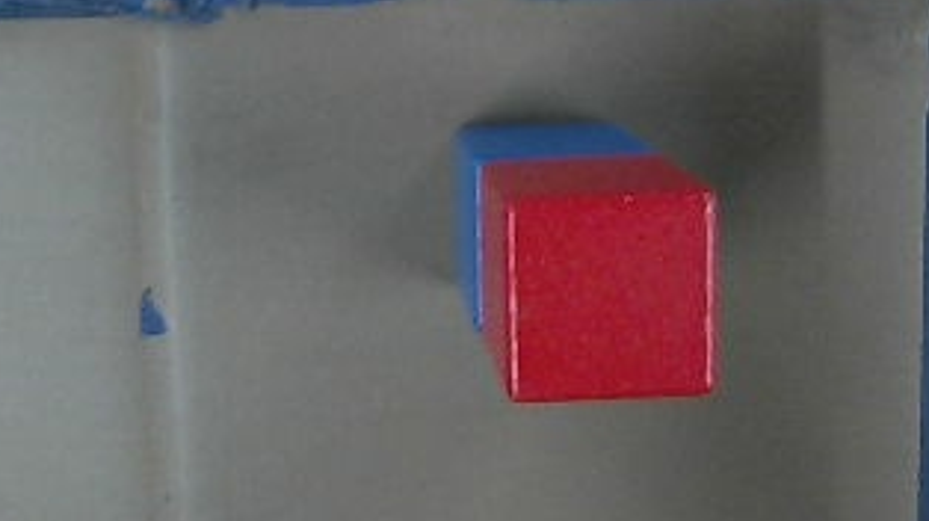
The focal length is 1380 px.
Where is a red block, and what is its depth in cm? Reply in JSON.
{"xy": [599, 247], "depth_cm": 31.1}
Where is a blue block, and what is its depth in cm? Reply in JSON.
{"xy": [578, 137], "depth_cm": 38.8}
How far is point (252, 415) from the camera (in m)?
0.42
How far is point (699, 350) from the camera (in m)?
0.32
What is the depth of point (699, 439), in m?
0.42
